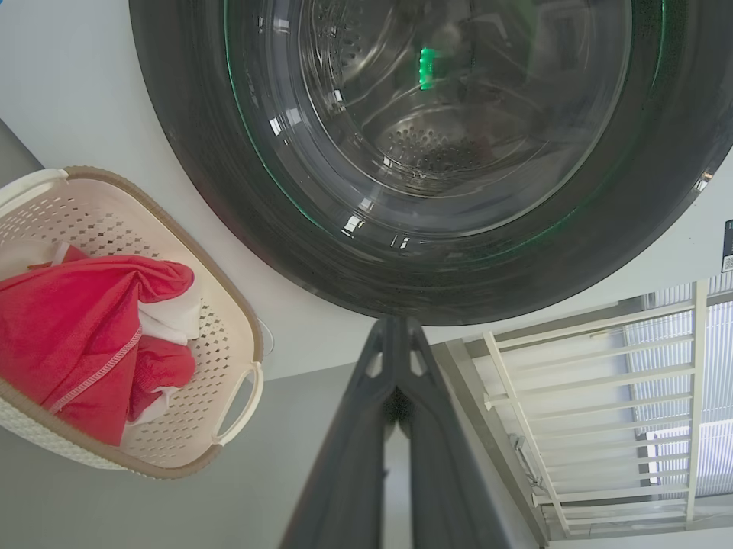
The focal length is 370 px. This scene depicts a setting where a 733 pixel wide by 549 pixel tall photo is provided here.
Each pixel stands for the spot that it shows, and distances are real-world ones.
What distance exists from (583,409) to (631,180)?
1906mm

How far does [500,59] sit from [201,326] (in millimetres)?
487

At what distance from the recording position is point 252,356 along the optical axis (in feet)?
1.659

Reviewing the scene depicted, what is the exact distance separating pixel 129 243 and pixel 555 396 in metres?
1.968

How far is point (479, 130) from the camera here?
0.366 metres

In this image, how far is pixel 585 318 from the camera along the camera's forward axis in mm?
1558

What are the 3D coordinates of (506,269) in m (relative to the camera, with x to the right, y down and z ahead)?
(0.148, -0.005, 0.377)

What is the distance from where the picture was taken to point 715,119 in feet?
0.844

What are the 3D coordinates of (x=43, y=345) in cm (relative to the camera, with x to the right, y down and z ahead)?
(-27.7, 6.2, 33.0)

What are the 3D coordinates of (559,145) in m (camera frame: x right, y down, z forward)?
(0.182, -0.121, 0.336)

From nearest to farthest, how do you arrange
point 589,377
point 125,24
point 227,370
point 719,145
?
1. point 719,145
2. point 125,24
3. point 227,370
4. point 589,377

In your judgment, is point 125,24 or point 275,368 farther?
point 275,368

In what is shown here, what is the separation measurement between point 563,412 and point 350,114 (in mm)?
1999

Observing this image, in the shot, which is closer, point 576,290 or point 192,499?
point 576,290

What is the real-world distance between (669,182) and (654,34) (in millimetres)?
114

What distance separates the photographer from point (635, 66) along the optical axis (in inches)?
10.90

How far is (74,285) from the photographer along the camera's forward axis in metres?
0.359

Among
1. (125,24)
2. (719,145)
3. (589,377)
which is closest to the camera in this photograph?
(719,145)

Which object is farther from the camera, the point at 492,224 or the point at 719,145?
the point at 492,224

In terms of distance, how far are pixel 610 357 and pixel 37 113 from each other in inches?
79.41

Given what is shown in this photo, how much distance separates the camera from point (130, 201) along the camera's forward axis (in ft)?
1.409

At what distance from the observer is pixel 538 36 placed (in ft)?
1.011

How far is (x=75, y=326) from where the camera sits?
13.52 inches
